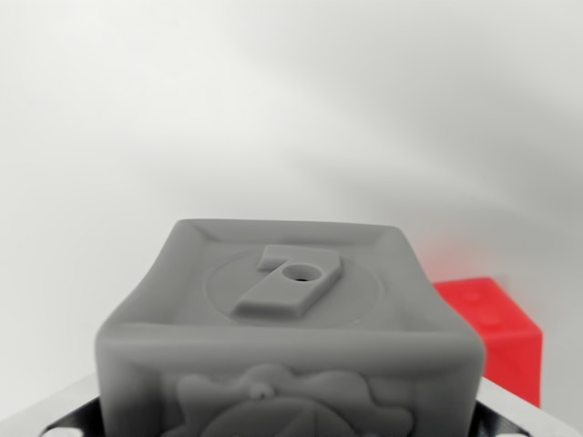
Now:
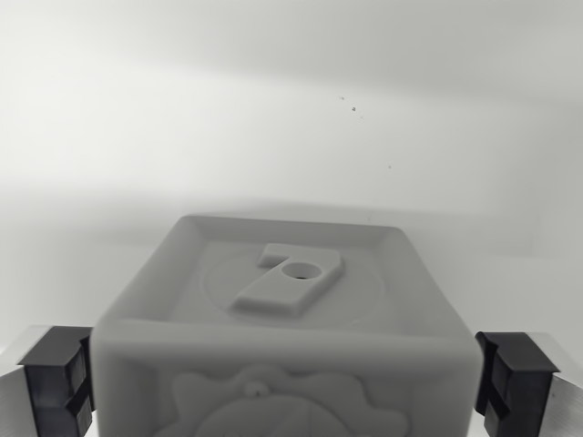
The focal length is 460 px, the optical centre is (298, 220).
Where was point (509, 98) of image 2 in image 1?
out of view
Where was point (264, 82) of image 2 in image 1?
out of view
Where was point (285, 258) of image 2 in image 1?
moved
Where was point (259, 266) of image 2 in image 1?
moved
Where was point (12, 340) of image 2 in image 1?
out of view
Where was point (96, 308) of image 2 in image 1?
out of view
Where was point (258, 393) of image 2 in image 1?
moved
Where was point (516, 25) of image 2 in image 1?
out of view
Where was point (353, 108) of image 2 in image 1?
out of view
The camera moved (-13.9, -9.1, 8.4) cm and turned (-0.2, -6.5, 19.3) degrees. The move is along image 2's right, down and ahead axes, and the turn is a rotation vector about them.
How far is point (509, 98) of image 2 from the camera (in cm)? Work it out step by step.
Same point in image 1: out of view, so can't triangulate
Depth by eye: about 10.3 cm
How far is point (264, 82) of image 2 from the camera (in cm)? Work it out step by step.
Same point in image 1: out of view, so can't triangulate
Depth by eye: about 10.3 cm
